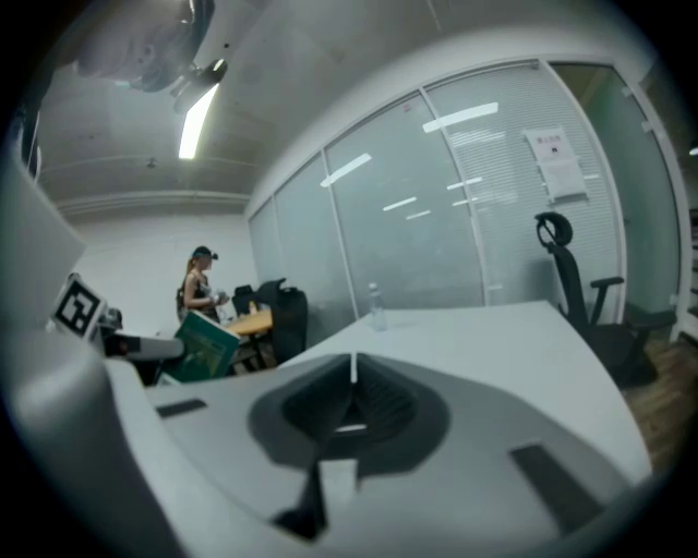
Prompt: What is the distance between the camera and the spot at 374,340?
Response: roughly 679 mm

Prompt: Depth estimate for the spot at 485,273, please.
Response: roughly 891 mm

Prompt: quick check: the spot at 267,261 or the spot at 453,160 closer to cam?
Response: the spot at 453,160

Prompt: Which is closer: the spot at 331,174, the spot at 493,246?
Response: the spot at 493,246

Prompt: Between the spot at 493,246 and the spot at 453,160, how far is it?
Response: roughly 630 mm

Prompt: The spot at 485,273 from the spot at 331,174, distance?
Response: roughly 1585 mm

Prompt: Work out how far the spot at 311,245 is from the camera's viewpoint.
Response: roughly 1816 mm

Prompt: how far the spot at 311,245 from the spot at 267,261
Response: roughly 1184 mm

